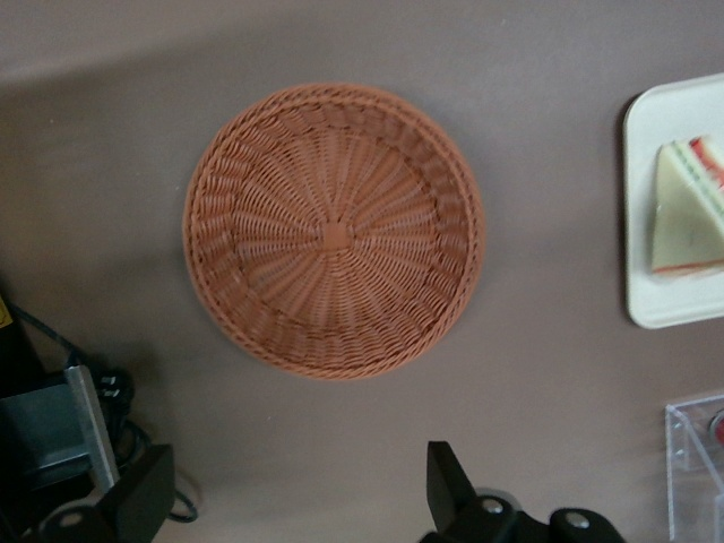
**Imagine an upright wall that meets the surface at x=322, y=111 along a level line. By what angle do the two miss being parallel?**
26 degrees.

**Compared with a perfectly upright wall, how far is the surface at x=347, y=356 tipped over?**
40 degrees.

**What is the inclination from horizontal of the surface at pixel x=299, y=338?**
48 degrees.

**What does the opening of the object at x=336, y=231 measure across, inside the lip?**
10.8in.

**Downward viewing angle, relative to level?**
75 degrees.

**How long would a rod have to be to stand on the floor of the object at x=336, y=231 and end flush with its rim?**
1.9in.

